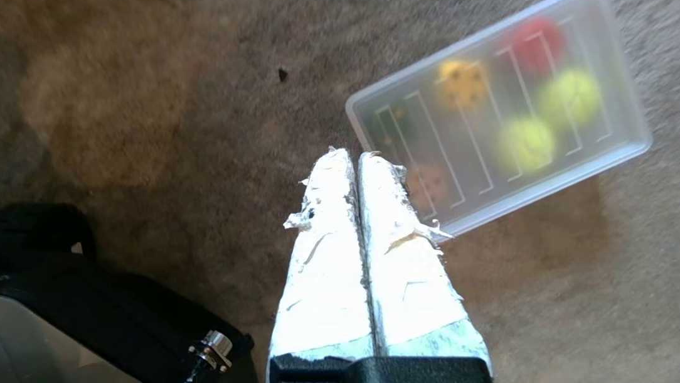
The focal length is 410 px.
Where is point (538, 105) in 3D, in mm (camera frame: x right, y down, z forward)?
(209, -91, 434)

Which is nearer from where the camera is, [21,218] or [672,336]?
[21,218]

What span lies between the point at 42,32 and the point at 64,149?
137 millimetres

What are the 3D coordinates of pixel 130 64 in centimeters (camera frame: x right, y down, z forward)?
(-24.7, -15.0, 46.4)

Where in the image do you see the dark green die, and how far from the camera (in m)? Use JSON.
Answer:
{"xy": [397, 122], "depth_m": 0.426}

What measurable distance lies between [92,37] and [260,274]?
350 mm

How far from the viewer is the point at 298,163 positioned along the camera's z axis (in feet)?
1.63

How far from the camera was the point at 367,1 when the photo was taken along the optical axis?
1.499ft

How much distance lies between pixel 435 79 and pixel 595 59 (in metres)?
0.16

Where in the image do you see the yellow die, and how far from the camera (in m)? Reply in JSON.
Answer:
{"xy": [461, 81], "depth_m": 0.425}

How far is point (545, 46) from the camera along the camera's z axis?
41.7 cm

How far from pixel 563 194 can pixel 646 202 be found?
10.7 centimetres

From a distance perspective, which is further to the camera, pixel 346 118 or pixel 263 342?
pixel 263 342

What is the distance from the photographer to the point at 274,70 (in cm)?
47.1

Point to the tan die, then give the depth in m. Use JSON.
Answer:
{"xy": [426, 182], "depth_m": 0.448}

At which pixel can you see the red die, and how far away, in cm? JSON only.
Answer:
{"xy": [536, 36], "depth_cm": 41.3}

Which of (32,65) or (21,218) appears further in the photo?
(32,65)

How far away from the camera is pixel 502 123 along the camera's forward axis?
0.44m

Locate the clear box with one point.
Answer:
(543,191)

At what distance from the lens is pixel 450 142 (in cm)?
43.6

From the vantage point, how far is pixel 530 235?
20.89 inches

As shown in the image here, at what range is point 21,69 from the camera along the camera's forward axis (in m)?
0.46
